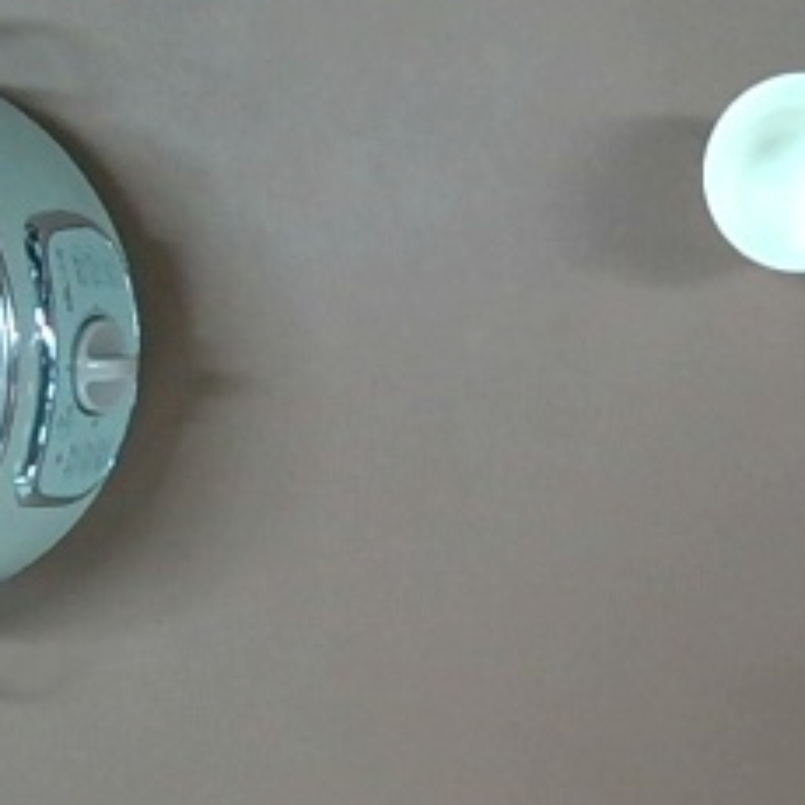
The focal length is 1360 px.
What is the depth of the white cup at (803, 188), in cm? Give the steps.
Physical size ≈ 7.9 cm
Edges: (803, 75), (803, 271)
Apparent size = 271 − 75 = 196 px
Distance = focal length × physical size ÷ apparent size = 1360 × 7.9 ÷ 196 = 54.8 cm
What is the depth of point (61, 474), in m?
0.56
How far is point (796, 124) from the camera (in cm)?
55.7
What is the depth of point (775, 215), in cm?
56.1
